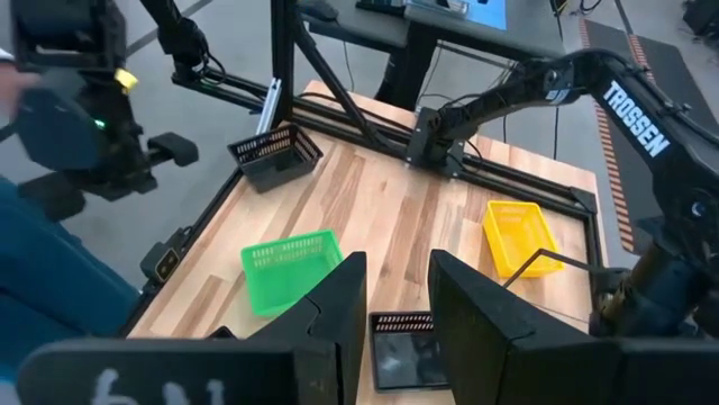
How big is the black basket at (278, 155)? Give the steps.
True size: about 15.7 cm
Edge pixels: (241, 170), (312, 141)
Apparent size = sqrt((312 - 241)^2 + (170 - 141)^2) = 77 px
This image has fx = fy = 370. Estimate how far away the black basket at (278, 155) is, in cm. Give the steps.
Depth = focal length * true size / apparent size = 370 * 15.7 / 77 = 75.4 cm
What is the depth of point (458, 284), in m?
0.080
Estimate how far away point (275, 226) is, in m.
0.678
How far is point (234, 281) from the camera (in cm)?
60.0
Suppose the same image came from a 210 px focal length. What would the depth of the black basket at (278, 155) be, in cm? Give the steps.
Depth = focal length * true size / apparent size = 210 * 15.7 / 77 = 42.8 cm
